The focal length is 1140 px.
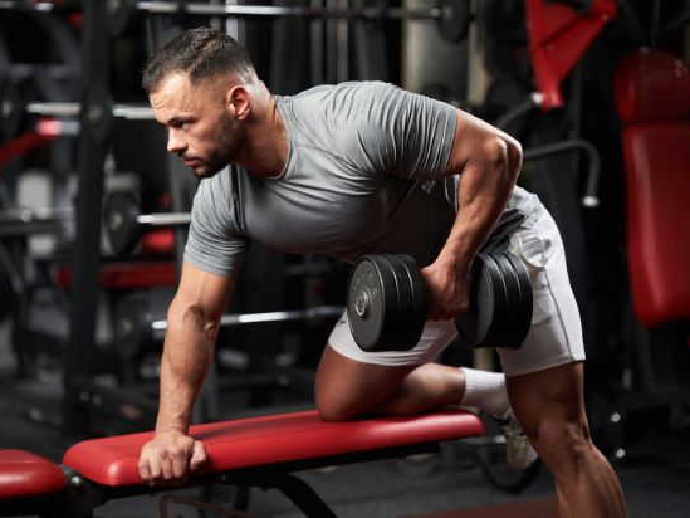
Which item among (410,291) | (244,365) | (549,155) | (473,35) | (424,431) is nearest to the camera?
(410,291)

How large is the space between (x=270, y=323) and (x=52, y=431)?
836 millimetres

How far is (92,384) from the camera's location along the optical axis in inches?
146

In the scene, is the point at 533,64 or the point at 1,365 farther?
the point at 1,365

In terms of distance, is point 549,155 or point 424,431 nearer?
point 424,431

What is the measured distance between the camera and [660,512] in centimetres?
292

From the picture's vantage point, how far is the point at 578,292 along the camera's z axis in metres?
3.22

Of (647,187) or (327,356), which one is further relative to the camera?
(647,187)

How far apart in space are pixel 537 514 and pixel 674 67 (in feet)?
5.23

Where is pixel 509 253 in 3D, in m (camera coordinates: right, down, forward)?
(0.30, -0.01, 2.08)

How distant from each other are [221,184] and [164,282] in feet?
7.40

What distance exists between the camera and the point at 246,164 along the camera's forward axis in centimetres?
202

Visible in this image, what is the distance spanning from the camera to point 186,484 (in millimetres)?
1994

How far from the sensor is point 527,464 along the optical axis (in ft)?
8.50

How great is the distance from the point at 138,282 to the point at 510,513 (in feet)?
7.45

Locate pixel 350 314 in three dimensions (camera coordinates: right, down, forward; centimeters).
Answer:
(1, 10, 197)

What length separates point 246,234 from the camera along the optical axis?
7.02 feet

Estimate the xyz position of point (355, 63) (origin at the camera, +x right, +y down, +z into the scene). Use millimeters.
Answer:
(41, -796, 4625)

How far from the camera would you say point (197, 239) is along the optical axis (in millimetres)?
2165

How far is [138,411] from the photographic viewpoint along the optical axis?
343 centimetres

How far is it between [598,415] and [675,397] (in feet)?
1.08

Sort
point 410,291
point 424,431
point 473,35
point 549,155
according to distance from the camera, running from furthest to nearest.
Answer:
point 473,35 → point 549,155 → point 424,431 → point 410,291

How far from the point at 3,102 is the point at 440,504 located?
242cm
